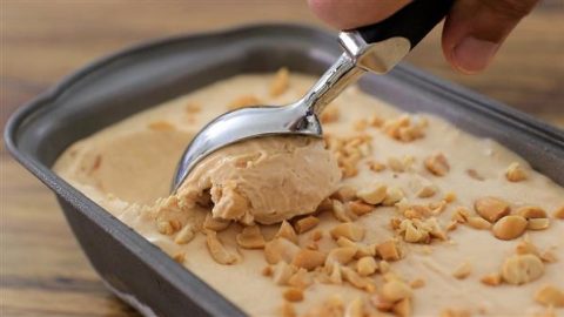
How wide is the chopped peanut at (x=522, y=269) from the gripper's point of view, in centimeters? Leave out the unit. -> 0.8
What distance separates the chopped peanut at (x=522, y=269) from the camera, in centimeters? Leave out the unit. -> 37.2
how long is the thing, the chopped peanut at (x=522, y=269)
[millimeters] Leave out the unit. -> 12
